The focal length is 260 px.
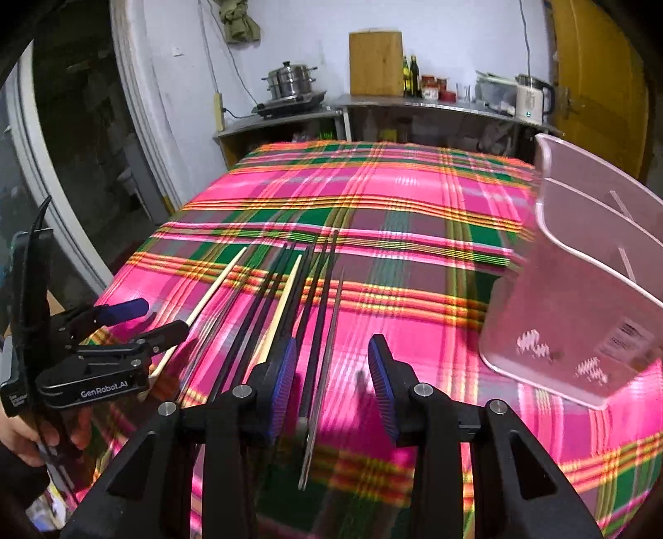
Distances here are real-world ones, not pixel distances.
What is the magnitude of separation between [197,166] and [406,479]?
4.795 feet

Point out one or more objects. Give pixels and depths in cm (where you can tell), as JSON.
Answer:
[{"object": "thin grey chopstick", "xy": [311, 435], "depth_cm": 13.6}, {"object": "translucent pink utensil holder", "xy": [580, 290]}, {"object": "black chopsticks", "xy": [257, 302], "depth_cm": 22.2}]

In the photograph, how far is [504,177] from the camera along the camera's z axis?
347 mm

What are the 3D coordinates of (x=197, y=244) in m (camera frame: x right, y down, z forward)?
(-0.177, -0.046, 0.312)

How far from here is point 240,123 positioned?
1203 millimetres

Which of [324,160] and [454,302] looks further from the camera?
[324,160]

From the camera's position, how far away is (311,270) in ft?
0.793

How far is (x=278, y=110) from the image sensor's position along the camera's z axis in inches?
41.45

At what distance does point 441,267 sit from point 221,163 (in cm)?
144.0

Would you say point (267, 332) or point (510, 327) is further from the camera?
point (267, 332)

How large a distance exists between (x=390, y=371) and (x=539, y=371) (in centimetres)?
12.9

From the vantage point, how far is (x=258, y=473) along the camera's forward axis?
0.121 metres

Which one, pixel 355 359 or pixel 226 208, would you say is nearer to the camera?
pixel 355 359

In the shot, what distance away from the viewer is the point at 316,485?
4.47 inches

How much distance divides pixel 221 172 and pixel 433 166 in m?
1.299

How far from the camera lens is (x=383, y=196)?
0.308m

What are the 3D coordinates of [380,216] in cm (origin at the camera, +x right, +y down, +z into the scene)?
(5.8, -7.0, 28.0)

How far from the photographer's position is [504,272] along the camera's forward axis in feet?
0.668
